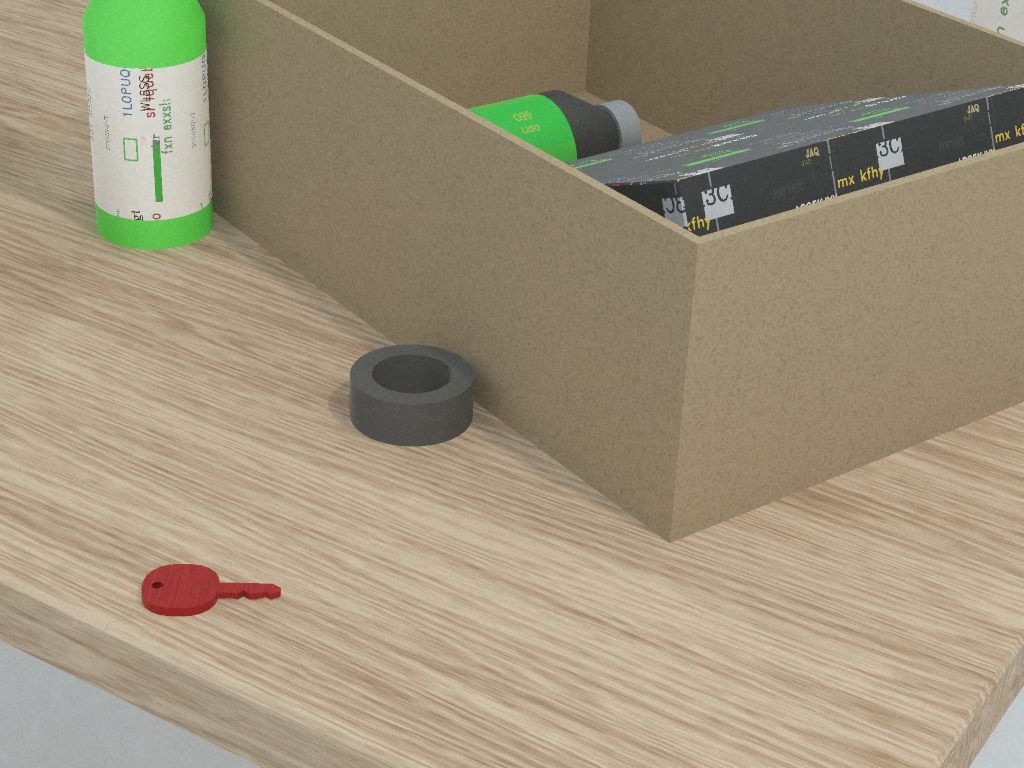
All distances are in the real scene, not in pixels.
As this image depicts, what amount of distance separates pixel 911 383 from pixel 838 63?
234 mm

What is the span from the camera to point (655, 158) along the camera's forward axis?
2.614 feet

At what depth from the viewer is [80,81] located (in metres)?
1.087

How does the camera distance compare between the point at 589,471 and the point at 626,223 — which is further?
the point at 589,471

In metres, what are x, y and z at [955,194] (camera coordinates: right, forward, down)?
(0.165, 0.717, -0.070)

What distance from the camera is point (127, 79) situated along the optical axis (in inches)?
33.83

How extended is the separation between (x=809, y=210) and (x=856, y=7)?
27.1cm

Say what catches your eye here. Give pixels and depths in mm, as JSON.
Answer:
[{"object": "key", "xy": [194, 590], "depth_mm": 659}]

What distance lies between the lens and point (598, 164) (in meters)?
0.819

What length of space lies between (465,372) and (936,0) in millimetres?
2719

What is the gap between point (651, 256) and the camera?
26.22 inches

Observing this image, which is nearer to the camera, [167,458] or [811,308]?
[811,308]

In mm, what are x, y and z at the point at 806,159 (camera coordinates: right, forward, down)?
(112, 731, -85)

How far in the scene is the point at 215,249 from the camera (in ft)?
2.962

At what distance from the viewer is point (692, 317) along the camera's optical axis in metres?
0.658

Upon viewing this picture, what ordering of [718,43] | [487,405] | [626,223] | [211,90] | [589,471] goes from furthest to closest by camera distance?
[718,43]
[211,90]
[487,405]
[589,471]
[626,223]

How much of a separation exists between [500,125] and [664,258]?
0.875 feet

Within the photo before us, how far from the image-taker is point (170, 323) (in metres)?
0.836
